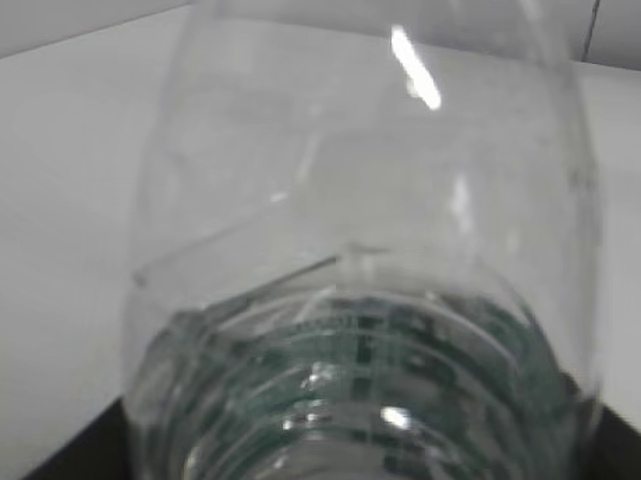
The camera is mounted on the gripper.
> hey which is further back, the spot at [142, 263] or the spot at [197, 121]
The spot at [197, 121].
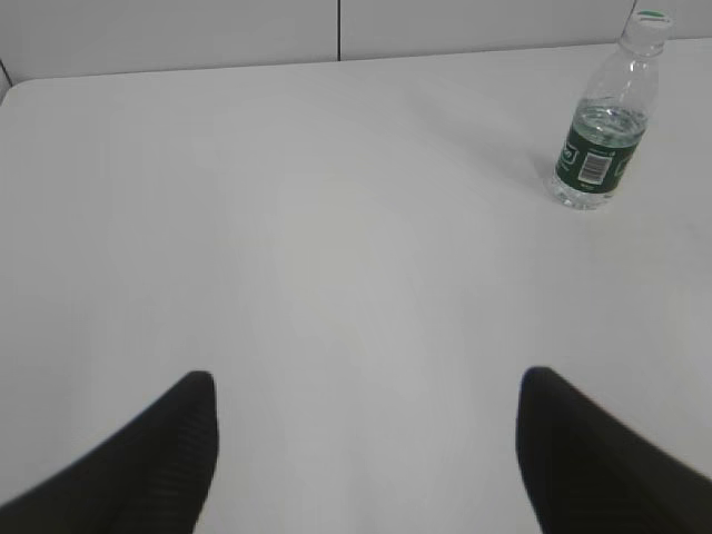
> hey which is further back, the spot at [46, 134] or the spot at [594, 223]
The spot at [46, 134].
